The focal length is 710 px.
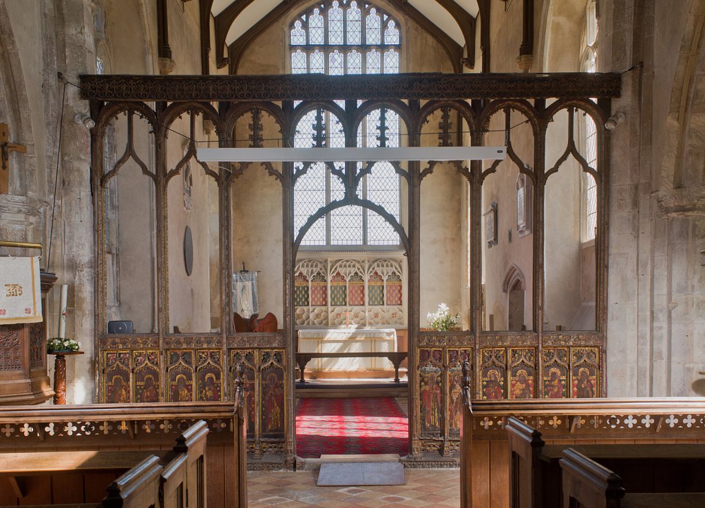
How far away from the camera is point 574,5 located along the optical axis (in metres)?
9.24

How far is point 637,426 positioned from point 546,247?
4.79 metres

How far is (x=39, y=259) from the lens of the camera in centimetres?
597

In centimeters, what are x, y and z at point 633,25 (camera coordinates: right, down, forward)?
(268, -218, 676)

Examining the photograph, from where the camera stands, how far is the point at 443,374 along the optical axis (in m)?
7.10

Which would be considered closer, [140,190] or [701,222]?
[701,222]

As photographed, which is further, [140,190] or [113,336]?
[140,190]

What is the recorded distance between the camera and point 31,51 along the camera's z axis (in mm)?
6289

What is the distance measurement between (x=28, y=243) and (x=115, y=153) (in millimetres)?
3563

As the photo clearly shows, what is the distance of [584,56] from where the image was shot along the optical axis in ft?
30.6

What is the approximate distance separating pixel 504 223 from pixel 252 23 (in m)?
7.26

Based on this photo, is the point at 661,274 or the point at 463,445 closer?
the point at 463,445

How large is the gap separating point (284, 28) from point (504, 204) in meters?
6.98

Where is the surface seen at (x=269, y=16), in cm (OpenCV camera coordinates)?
(-175, -502, 1497)

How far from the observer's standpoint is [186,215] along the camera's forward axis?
10.9 m

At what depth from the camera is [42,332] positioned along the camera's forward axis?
580 centimetres

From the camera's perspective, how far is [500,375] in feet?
23.4

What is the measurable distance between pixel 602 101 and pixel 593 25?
2.43 m

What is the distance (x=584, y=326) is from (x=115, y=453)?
6.36 metres

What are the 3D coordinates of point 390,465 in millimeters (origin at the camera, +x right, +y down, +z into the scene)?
(366, 2029, 6793)

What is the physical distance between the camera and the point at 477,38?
13.4 meters

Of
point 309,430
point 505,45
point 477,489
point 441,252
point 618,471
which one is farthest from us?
point 441,252

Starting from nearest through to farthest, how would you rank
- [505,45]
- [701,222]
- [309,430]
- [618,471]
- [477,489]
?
[618,471] < [477,489] < [701,222] < [309,430] < [505,45]
